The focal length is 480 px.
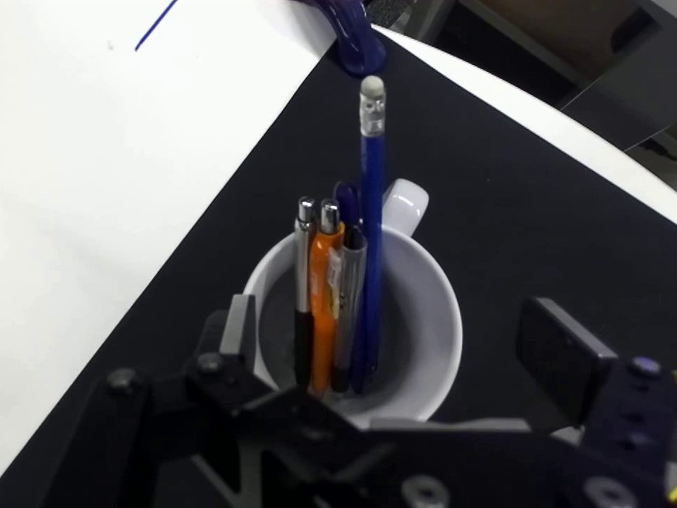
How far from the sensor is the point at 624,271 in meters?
0.32

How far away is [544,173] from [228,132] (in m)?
0.20

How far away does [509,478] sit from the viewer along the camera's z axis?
3.08 inches

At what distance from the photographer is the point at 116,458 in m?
0.08

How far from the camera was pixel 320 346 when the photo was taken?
206 mm

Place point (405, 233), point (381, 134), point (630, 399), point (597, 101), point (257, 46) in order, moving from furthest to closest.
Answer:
point (597, 101) > point (257, 46) > point (405, 233) > point (381, 134) > point (630, 399)

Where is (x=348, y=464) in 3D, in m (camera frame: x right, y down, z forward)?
(0.001, 0.034, 0.079)

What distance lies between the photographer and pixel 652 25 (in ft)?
1.47

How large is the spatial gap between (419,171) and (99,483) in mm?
270

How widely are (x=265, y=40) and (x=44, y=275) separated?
0.20 m

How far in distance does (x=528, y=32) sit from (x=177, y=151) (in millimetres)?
559

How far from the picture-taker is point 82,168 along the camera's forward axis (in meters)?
0.28

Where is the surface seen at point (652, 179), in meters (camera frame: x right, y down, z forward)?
(0.202, -0.048, 0.334)

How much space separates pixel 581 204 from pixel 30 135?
350 millimetres

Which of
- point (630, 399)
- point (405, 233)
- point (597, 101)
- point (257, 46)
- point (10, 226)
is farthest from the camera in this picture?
point (597, 101)

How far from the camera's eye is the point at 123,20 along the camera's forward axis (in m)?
0.31

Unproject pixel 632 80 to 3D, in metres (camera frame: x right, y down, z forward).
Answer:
(0.272, -0.162, 0.480)

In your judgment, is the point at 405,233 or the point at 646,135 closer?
the point at 405,233

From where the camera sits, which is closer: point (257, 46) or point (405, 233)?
point (405, 233)

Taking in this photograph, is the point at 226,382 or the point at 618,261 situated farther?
the point at 618,261

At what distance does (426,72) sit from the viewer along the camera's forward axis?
12.83 inches

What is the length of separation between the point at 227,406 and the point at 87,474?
28 mm

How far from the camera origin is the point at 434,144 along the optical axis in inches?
12.50
